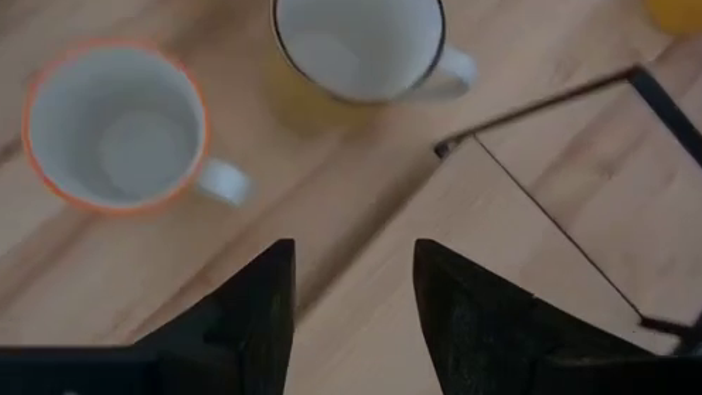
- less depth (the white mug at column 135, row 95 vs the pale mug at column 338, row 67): white mug
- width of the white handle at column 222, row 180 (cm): 3
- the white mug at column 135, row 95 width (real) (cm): 8
